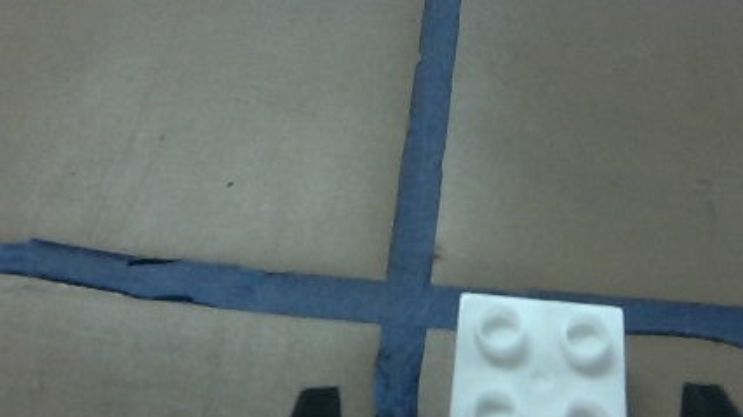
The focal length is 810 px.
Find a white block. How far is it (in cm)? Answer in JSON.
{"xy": [540, 395], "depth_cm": 14.9}
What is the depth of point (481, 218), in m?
0.192
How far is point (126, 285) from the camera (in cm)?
18.2
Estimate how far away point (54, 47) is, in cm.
22.0
